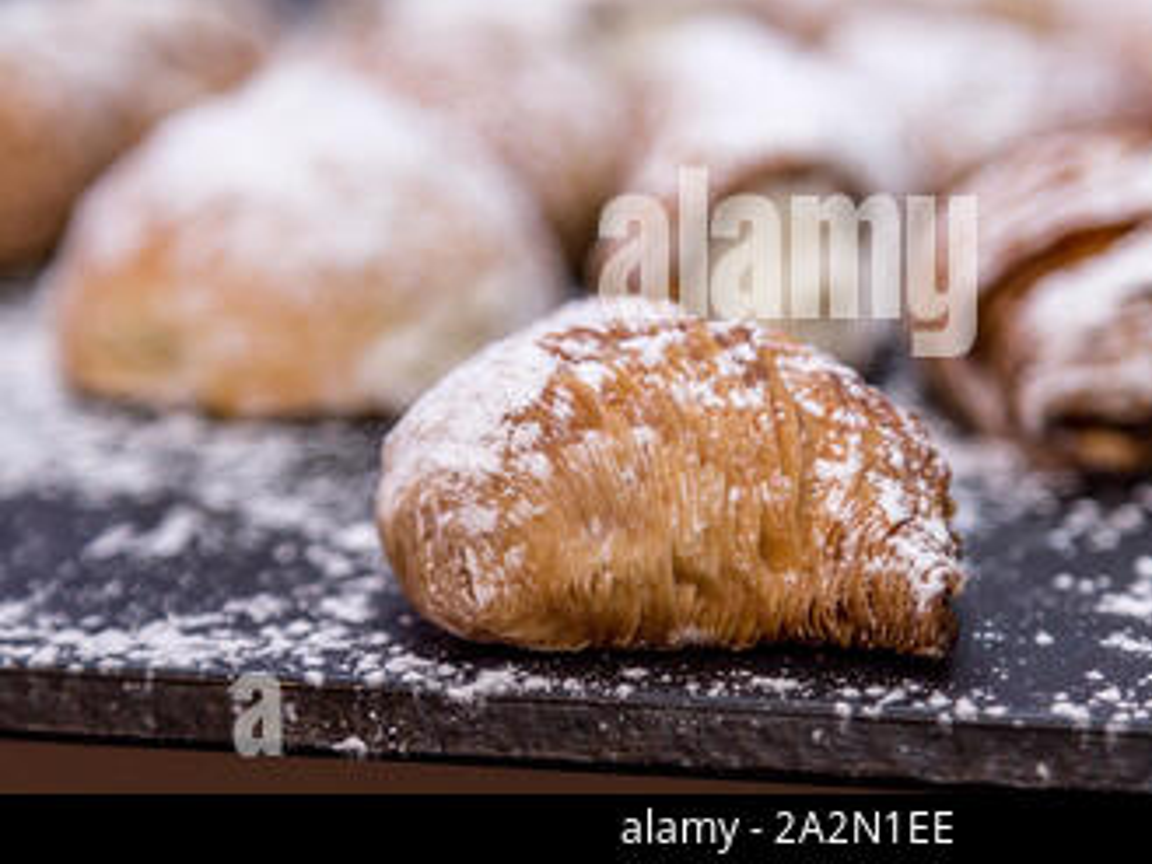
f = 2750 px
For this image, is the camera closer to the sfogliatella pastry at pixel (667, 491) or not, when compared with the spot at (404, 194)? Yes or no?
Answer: yes
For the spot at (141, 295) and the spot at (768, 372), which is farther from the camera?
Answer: spot at (141, 295)
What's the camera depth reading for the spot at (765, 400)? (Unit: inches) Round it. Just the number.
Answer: 17
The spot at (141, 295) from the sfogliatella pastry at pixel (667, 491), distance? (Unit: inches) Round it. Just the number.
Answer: 7
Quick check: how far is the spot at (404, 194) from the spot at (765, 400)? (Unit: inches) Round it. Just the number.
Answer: 6
